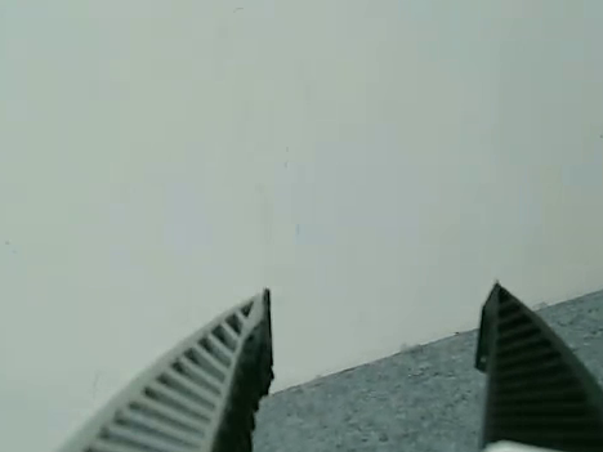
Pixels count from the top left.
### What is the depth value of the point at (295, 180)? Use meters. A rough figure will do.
0.46m

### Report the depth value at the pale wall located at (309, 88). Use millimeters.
450mm

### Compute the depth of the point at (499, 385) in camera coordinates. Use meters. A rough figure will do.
0.10m

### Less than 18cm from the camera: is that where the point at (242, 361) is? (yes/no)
Yes

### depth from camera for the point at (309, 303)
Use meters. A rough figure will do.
0.49m

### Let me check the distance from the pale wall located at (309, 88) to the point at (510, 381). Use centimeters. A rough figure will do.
38cm

